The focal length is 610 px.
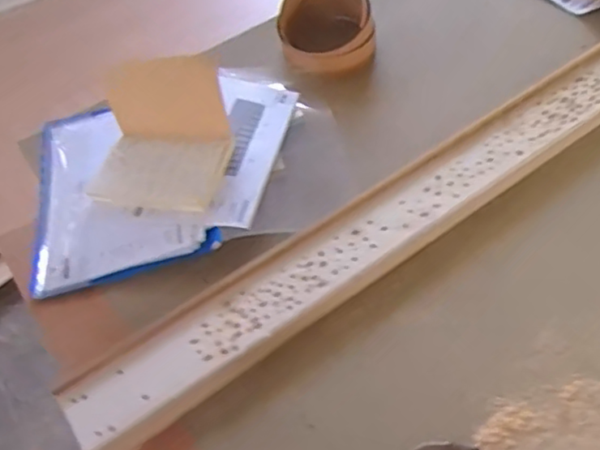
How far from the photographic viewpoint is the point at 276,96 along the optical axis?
0.999m

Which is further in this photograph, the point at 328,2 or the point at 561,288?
the point at 328,2

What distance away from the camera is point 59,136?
3.430ft

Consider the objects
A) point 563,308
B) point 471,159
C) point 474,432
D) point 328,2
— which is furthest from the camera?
point 328,2

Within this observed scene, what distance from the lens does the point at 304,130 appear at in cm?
96.7

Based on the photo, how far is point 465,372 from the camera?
725 mm

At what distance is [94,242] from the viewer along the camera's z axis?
0.897 metres

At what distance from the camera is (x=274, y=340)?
773 millimetres

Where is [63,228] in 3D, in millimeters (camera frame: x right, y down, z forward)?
(-339, 5, 949)

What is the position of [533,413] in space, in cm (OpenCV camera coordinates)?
(26.6, 21.5, 67.0)

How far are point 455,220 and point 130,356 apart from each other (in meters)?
0.454

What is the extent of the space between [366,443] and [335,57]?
0.647 meters

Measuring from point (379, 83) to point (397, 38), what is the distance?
0.315ft

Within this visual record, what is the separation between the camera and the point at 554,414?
0.665 m

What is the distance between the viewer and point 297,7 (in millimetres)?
1063

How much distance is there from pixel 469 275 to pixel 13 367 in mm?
1361

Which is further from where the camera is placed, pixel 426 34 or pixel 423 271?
pixel 426 34

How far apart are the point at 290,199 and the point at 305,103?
0.226 meters

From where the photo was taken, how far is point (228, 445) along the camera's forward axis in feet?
2.390

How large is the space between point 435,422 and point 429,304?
15.4 cm

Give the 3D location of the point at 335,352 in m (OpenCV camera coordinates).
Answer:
(0.045, 0.159, 0.769)

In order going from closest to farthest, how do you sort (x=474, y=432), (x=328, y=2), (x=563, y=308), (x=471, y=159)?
1. (x=474, y=432)
2. (x=563, y=308)
3. (x=471, y=159)
4. (x=328, y=2)

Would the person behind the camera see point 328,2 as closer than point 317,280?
No
